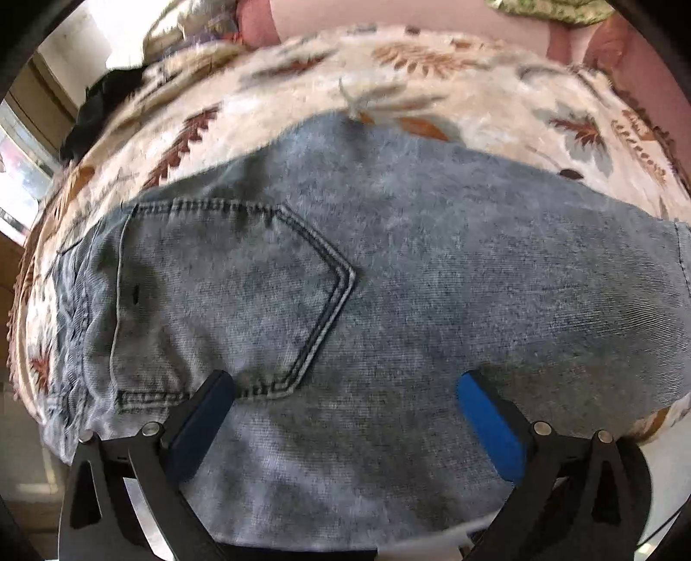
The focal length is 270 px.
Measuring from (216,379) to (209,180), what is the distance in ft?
0.408

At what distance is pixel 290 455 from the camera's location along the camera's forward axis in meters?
0.090

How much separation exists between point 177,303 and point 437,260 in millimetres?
127

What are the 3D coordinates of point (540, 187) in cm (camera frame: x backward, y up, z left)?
(-12.5, 7.0, -12.6)

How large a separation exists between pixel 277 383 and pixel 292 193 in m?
0.100

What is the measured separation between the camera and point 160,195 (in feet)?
0.422

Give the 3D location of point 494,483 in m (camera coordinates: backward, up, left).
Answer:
(-0.081, -0.083, -0.067)

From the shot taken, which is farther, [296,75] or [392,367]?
[296,75]

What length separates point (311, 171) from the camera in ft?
0.471

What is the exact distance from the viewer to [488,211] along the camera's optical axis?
0.124m

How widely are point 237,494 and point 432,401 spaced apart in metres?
0.091

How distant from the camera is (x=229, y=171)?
14.8 centimetres

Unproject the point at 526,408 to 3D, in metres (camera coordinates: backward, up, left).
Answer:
(-0.092, -0.051, -0.084)

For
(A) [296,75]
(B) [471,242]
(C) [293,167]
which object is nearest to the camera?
(B) [471,242]

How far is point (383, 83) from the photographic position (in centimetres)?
20.7

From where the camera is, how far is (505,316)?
106 mm

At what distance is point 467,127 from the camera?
0.568ft

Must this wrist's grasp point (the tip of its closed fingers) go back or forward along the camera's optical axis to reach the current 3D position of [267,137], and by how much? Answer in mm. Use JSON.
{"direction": "forward", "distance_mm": 60}

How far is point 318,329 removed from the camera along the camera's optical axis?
0.363 feet

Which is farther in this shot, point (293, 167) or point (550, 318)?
point (293, 167)

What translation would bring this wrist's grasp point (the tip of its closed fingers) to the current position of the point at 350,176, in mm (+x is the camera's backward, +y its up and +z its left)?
(-10, 103, -4)

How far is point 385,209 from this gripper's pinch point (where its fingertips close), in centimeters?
8.2

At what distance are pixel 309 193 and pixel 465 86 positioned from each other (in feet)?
0.779

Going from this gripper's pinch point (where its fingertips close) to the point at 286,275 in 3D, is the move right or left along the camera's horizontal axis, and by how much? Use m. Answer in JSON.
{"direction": "left", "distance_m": 0.026}

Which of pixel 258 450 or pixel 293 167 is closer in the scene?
pixel 258 450

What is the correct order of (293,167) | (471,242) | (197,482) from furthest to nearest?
1. (293,167)
2. (471,242)
3. (197,482)

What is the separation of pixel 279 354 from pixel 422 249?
0.081 metres
